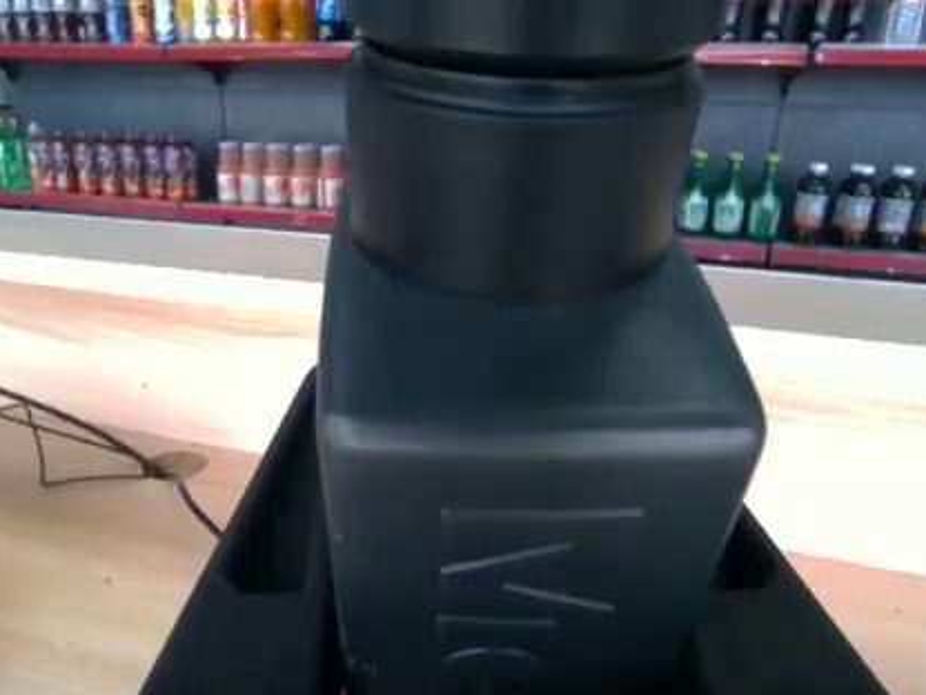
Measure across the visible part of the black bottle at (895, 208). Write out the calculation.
True span ≈ 16.7 cm
Opposite edges: (889, 247), (903, 166)
Span in pixels = √((903 - 889)² + (247 - 166)²) = 82 px
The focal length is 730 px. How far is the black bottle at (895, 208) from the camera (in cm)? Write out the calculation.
Distance from the camera = focal length · true span / span in pixels = 730 · 16.7 / 82 = 148.7 cm
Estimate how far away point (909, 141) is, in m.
1.571
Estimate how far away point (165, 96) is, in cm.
198.6
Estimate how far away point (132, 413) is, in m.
0.552
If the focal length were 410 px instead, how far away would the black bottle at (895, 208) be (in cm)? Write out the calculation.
Distance from the camera = focal length · true span / span in pixels = 410 · 16.7 / 82 = 83.5 cm
